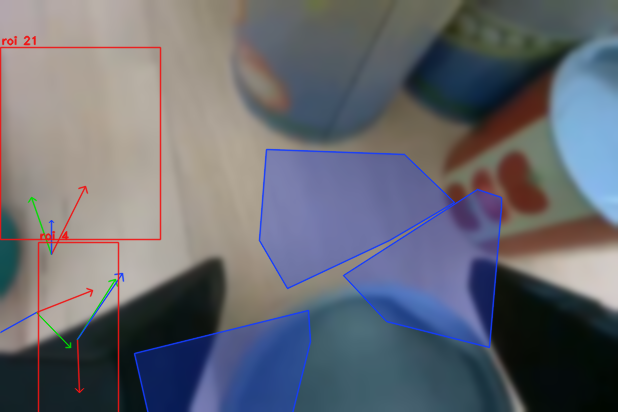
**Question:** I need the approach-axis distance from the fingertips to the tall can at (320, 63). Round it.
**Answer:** Roughly 1 cm.

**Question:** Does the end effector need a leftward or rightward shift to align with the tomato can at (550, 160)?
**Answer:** Right.

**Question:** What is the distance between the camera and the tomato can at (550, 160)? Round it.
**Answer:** Roughly 10 cm.

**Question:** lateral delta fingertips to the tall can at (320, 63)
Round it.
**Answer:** Left: 1 cm.

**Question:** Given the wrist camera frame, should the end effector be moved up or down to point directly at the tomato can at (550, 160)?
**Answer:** Up.

